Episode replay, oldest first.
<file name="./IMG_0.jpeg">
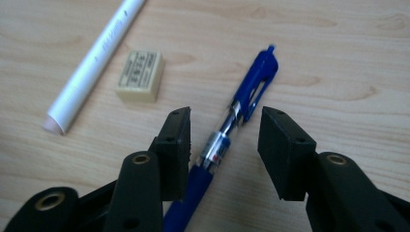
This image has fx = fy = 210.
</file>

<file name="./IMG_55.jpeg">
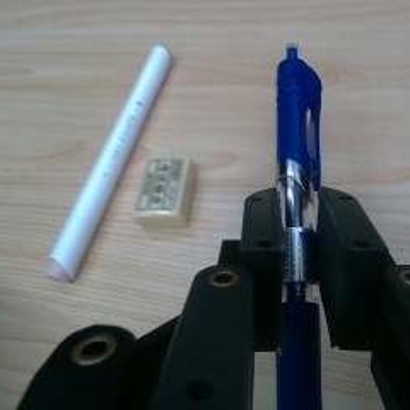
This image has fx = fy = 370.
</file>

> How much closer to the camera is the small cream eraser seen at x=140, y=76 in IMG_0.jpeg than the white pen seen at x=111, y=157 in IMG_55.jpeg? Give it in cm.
5.9 cm
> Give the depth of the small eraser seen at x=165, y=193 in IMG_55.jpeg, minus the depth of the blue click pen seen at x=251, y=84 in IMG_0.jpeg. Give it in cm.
4.1 cm
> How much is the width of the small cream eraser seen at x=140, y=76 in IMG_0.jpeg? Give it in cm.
2.4 cm
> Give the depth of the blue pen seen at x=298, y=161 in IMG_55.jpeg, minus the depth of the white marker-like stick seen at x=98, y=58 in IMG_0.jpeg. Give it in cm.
-2.2 cm
